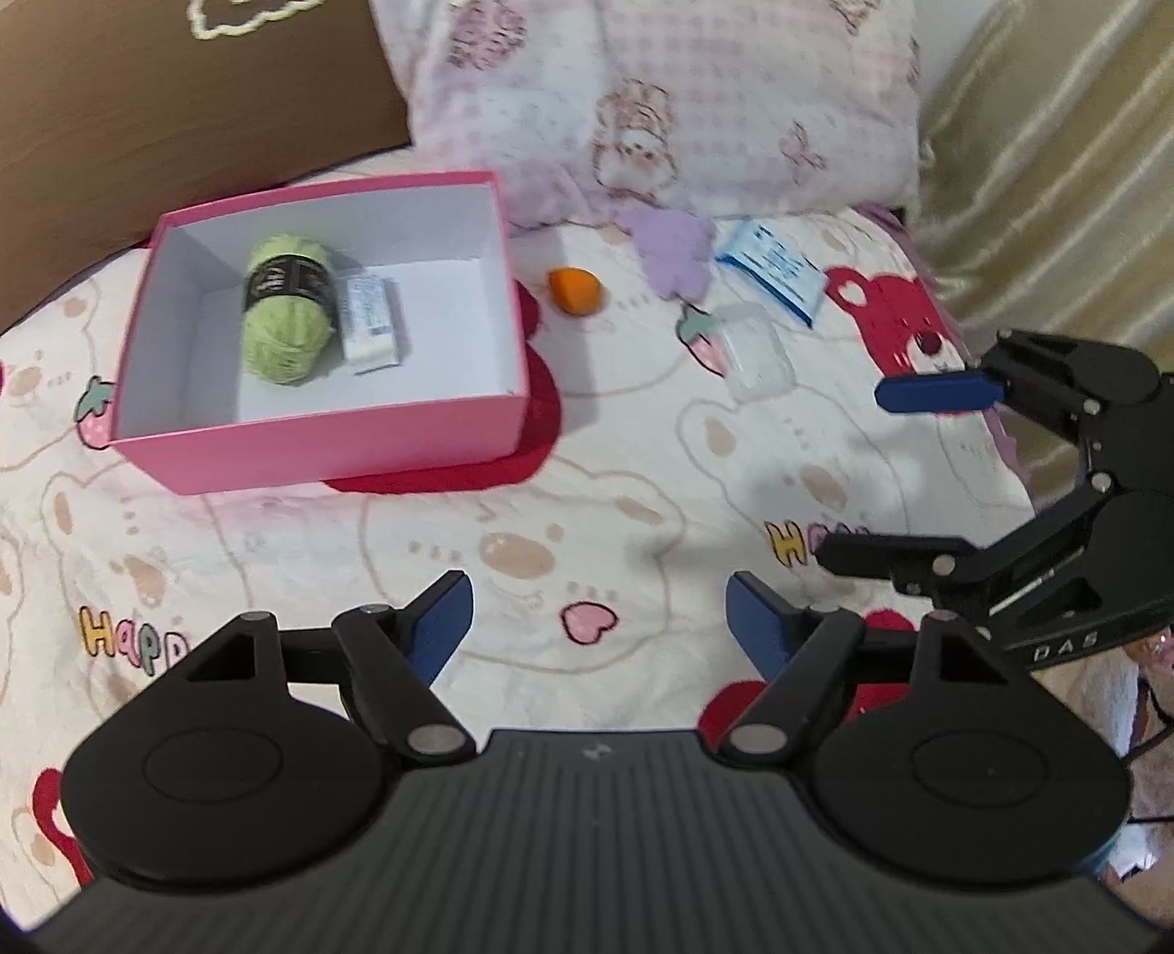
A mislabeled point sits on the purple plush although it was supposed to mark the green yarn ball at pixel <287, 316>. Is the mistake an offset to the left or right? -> Right
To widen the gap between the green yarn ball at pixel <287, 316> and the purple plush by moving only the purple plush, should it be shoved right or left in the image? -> Right
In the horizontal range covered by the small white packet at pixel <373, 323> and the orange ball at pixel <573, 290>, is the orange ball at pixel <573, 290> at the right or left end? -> Right
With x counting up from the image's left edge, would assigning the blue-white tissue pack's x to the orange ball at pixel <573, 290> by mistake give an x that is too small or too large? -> Too large
